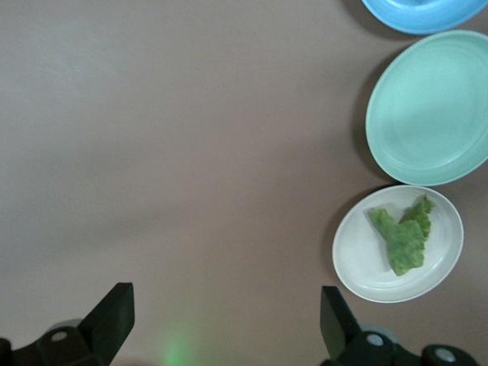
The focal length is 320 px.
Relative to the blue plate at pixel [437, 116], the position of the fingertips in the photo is lower.
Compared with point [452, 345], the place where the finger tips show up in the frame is higher.
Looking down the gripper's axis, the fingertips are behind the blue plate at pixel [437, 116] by 272 mm.
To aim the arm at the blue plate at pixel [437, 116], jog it 265 mm right and 126 mm up.
